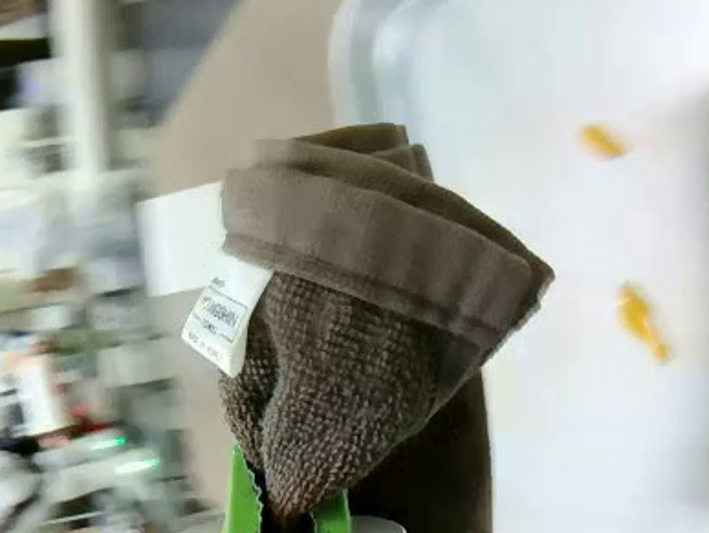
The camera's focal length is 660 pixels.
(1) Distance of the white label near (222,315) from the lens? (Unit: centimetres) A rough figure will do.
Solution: approx. 12 centimetres
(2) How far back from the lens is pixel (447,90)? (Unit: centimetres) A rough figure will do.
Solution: approx. 37 centimetres
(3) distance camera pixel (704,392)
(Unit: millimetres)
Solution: approx. 248 millimetres
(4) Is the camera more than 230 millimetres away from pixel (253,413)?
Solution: no
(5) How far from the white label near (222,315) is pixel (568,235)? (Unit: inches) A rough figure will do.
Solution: approx. 9 inches
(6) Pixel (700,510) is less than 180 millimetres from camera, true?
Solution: no
